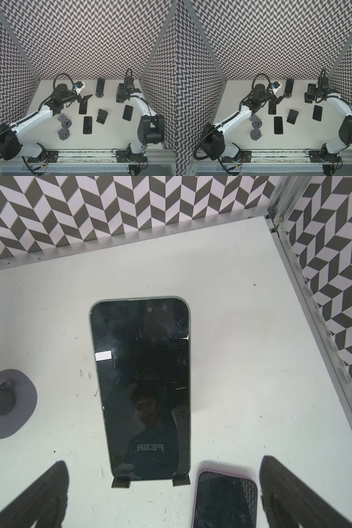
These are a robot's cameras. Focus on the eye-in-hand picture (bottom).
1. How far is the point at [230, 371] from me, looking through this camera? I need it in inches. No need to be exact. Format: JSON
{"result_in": 11}
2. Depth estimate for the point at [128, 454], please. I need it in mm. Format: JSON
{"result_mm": 161}
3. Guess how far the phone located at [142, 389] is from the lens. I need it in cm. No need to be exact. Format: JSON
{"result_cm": 15}
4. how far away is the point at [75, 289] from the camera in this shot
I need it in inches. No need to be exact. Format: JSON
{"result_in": 12}
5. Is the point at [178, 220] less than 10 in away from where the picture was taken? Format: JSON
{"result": false}
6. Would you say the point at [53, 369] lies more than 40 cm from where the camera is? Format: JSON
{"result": false}
